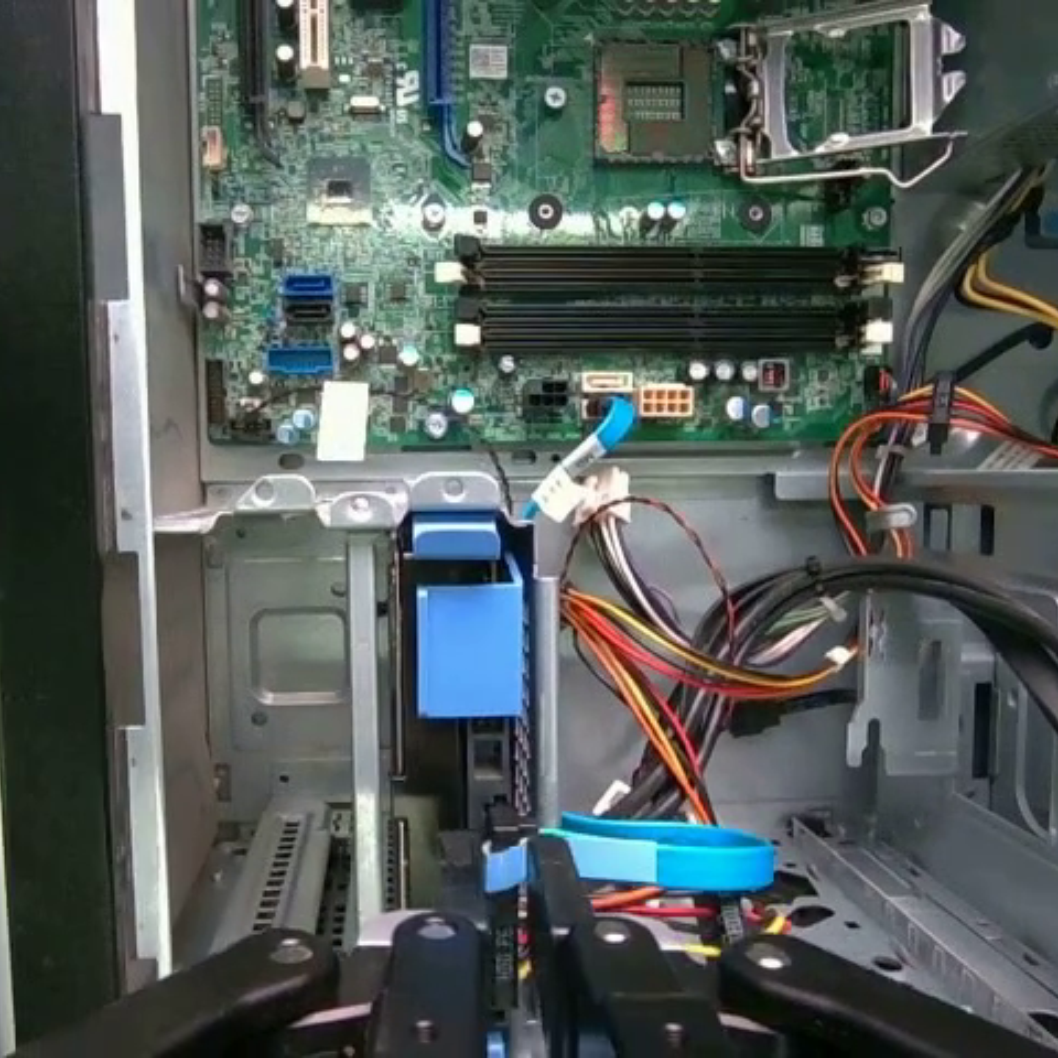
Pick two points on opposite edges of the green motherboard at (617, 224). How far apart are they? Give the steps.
True size ≈ 24.2 cm
Edges: (199, 224), (889, 224)
Size in pixels = 889 − 199 = 690 px
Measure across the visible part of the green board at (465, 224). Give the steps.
True size ≈ 23.3 cm
Edges: (225, 224), (887, 224)
Size in pixels = 887 − 225 = 662 px
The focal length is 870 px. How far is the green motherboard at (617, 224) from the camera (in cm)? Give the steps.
Distance = focal length × true size ÷ size in pixels = 870 × 24.2 ÷ 690 = 30.5 cm
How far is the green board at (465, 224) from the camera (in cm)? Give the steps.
Distance = focal length × true size ÷ size in pixels = 870 × 23.3 ÷ 662 = 30.6 cm
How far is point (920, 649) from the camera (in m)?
0.278
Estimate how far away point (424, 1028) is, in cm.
8.7
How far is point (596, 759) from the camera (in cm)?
33.3
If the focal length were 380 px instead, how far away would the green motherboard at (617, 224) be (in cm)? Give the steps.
Distance = focal length × true size ÷ size in pixels = 380 × 24.2 ÷ 690 = 13.3 cm
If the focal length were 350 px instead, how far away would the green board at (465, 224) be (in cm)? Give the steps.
Distance = focal length × true size ÷ size in pixels = 350 × 23.3 ÷ 662 = 12.3 cm
